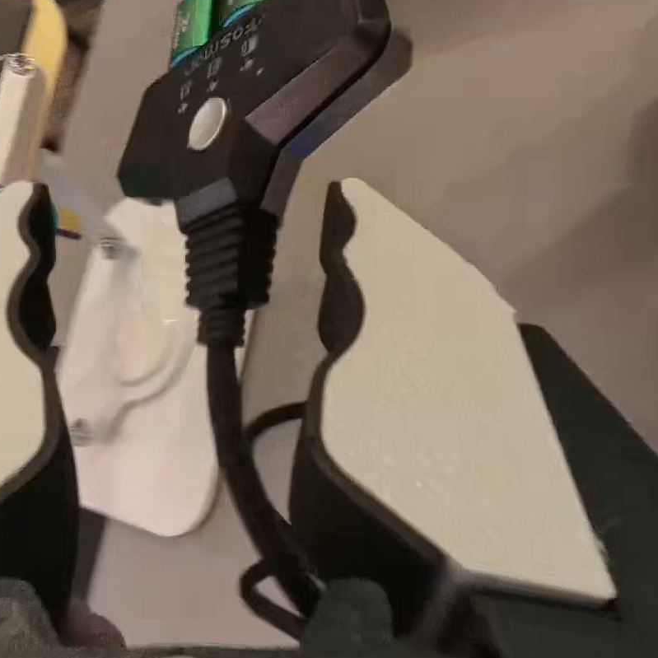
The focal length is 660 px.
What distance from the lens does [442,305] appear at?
99 millimetres

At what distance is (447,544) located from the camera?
70 millimetres

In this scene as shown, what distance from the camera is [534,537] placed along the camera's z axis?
0.073m

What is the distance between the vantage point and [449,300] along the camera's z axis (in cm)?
10.0

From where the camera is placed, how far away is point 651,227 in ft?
1.062

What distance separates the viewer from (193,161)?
0.157 meters

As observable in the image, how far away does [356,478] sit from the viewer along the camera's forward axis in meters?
0.074

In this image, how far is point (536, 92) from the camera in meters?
0.363

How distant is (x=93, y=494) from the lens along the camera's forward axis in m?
0.428
